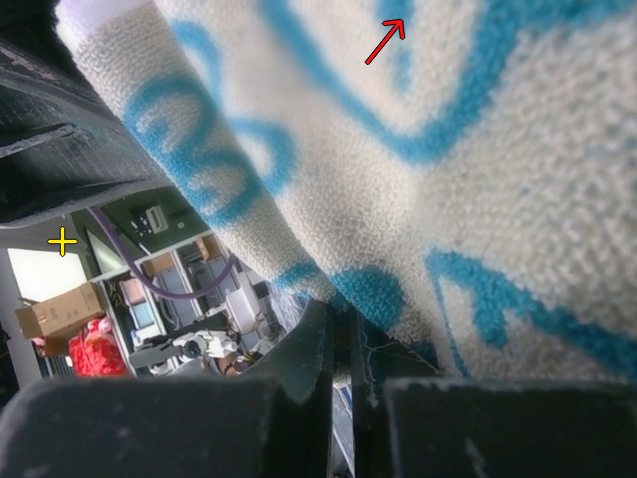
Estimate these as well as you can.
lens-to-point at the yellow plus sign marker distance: 103.1 cm.
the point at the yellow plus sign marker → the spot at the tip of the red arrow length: 112.8 cm.
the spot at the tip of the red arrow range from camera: 6.5 cm.
